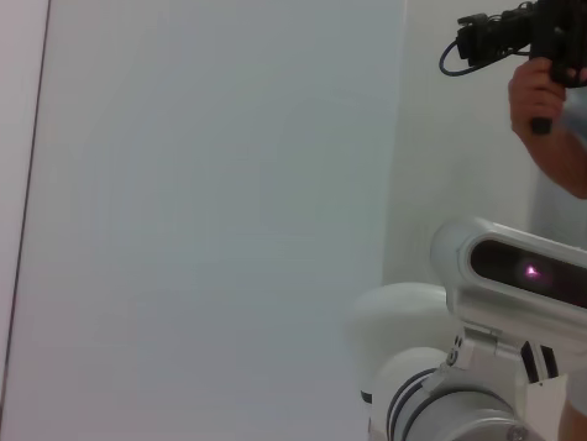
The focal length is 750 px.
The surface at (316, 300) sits 0.78 m from the camera.
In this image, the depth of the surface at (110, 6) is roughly 0.80 m.
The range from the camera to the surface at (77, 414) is 0.78 m.
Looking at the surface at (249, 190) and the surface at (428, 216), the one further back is the surface at (428, 216).
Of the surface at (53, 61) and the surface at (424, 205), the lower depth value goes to the surface at (53, 61).
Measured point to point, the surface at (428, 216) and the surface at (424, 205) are 0.03 m apart.
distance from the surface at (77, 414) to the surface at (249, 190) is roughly 0.29 m
